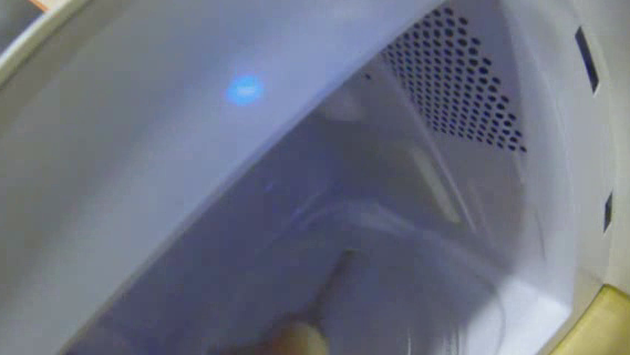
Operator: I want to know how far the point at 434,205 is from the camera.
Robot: About 20.8 centimeters.
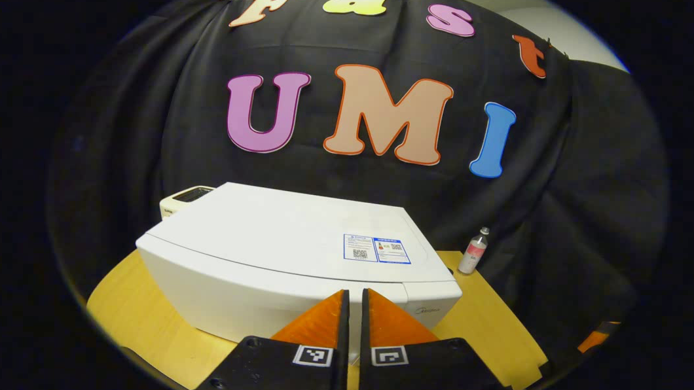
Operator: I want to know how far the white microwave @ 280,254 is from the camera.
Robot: About 21.2 centimeters.
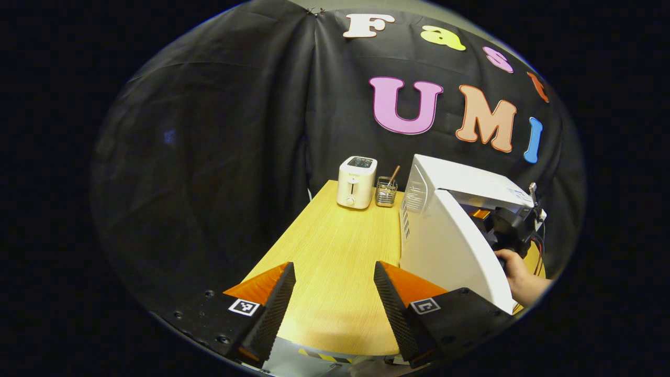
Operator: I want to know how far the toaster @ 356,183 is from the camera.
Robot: About 52.9 centimeters.
